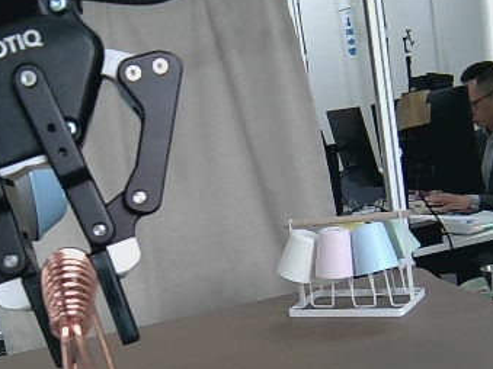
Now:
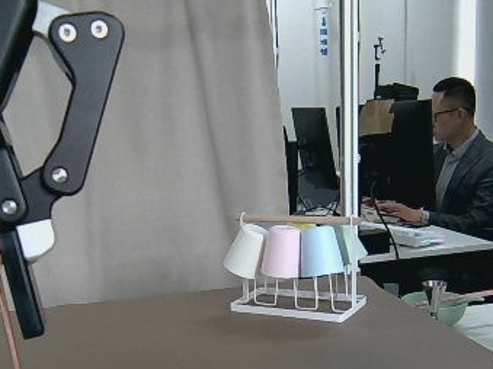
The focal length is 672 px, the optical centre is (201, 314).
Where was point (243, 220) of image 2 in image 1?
[292, 226]
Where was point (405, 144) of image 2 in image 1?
[445, 133]
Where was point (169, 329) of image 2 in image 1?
[232, 340]
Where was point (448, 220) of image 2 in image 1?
out of view
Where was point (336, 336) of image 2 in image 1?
[399, 330]
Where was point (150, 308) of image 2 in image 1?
[210, 323]
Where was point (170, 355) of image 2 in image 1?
[237, 365]
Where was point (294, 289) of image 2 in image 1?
[350, 289]
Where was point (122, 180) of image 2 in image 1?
[169, 203]
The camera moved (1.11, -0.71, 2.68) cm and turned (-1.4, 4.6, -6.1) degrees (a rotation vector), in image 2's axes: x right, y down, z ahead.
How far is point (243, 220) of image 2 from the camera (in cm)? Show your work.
Match in image 1: (292, 226)
Lens distortion: small
With the camera's turn undone = (292, 226) rotated by (1.4, -4.6, 6.1) degrees = (247, 217)
Disparity in x = 247 - 243 = 4 px, too small to triangulate
Depth by eye ≈ 130.4 cm
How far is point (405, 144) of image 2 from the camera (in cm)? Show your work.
Match in image 1: (445, 133)
Lens distortion: small
With the camera's turn undone = (445, 133) rotated by (1.4, -4.6, 6.1) degrees = (405, 144)
Disparity in x = 405 - 405 = 0 px, too small to triangulate
Depth by eye ≈ 216.6 cm
